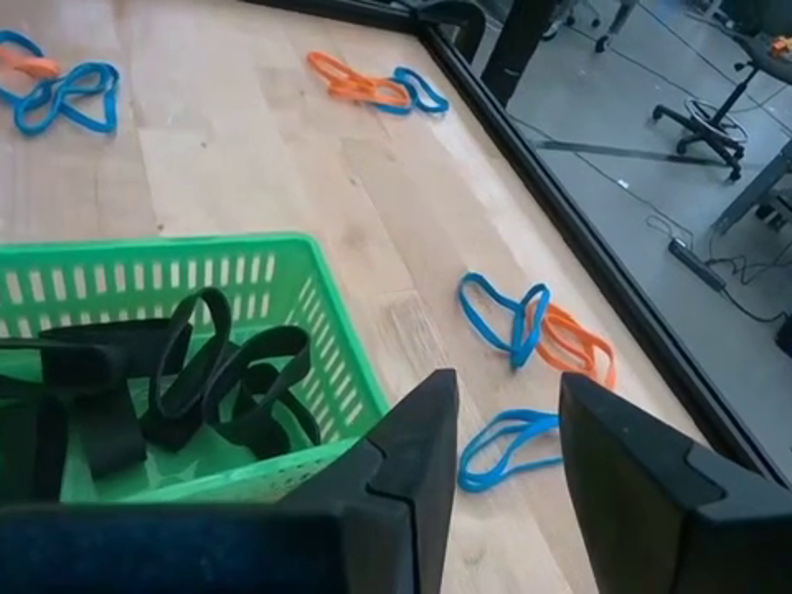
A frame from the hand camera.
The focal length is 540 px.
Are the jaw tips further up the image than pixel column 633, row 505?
yes
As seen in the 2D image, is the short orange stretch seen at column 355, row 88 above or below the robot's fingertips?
above
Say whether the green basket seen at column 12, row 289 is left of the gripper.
yes
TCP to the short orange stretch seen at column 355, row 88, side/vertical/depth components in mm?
left 104 millimetres, up 65 millimetres, forward 408 millimetres
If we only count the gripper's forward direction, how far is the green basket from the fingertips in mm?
96 millimetres
